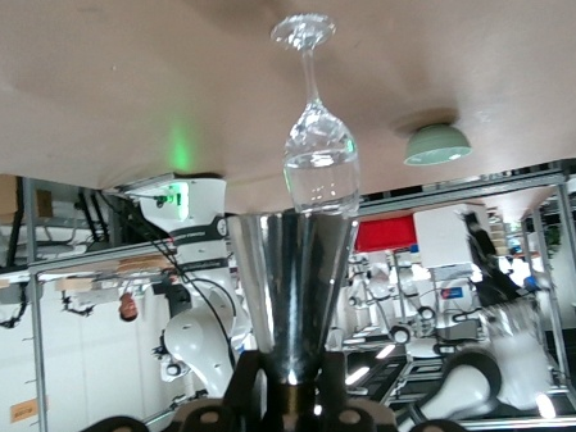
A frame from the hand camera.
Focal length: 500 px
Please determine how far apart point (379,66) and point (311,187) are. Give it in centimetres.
~23.9 cm.
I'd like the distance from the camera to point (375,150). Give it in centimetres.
~109.7 cm.
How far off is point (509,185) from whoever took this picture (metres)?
~2.137 m.
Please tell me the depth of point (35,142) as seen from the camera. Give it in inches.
~30.6 in.
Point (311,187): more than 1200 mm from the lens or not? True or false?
False.
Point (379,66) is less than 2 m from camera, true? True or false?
True.
